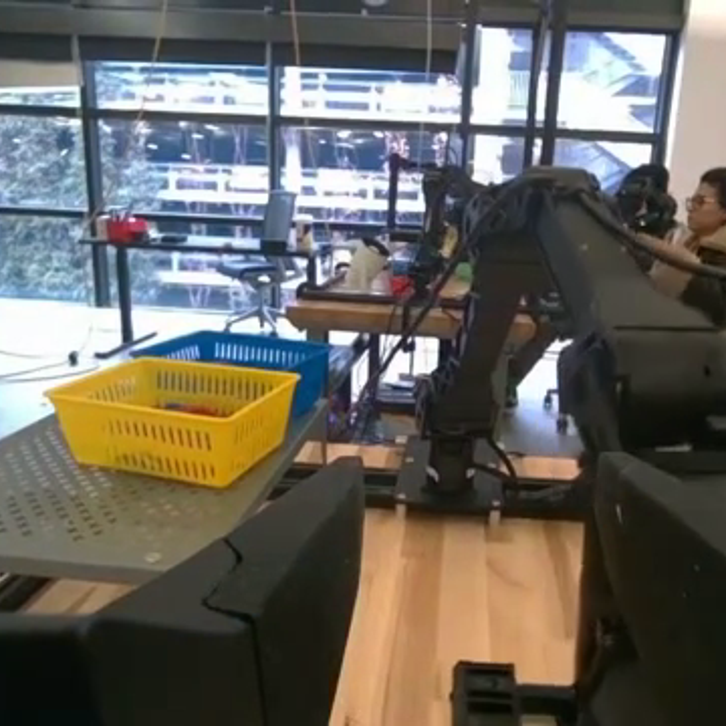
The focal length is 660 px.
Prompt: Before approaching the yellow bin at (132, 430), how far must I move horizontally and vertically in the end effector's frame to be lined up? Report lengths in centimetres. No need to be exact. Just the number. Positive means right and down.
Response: -22, 14

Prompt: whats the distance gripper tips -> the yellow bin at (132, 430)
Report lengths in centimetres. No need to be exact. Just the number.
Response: 41

